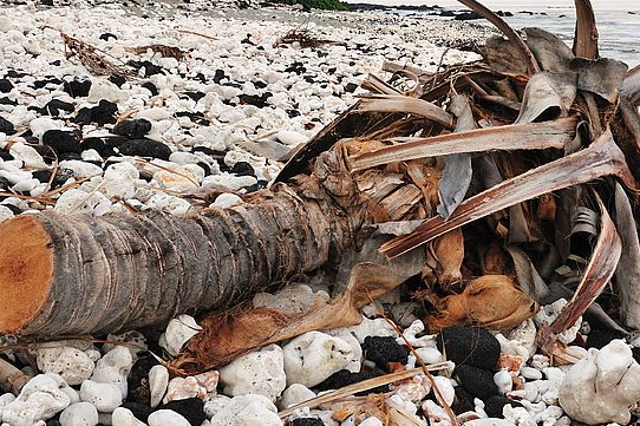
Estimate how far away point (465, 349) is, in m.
2.314
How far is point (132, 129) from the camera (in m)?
3.902
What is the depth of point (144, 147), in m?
3.619
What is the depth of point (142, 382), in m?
2.051
